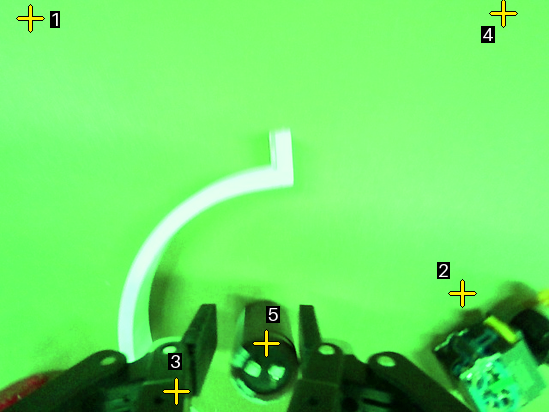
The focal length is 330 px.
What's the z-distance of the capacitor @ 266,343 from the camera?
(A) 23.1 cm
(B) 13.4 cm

B

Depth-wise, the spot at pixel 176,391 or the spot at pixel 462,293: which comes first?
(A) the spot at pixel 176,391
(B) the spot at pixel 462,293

A

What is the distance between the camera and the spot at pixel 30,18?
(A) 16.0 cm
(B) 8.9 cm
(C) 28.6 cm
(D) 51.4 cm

A

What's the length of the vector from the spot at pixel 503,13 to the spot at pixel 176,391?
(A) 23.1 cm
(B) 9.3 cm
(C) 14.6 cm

A

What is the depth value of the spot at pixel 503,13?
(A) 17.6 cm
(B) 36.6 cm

A

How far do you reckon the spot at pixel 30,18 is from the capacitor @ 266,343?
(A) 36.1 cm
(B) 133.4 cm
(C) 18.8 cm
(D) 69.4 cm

C

